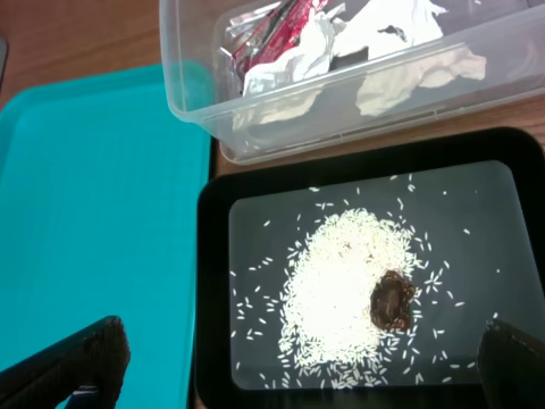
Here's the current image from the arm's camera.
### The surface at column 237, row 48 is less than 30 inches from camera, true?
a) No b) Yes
b

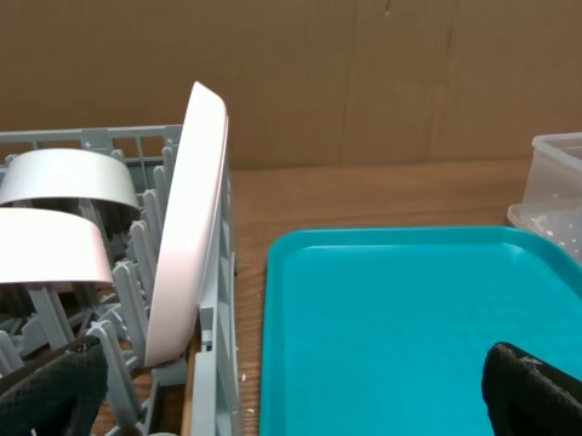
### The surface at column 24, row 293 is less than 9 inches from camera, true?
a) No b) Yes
a

